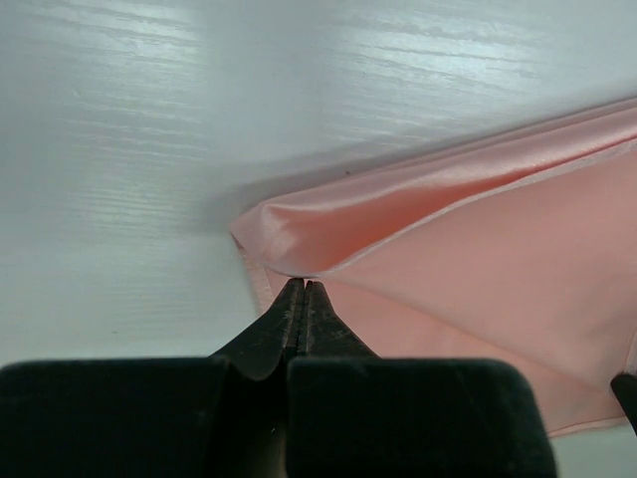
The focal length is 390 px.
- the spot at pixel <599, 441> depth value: 31.0 cm
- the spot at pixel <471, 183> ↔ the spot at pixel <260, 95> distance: 10.0 cm
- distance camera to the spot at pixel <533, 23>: 15.4 cm
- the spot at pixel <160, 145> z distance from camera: 15.1 cm
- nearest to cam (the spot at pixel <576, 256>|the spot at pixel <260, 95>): the spot at pixel <260, 95>
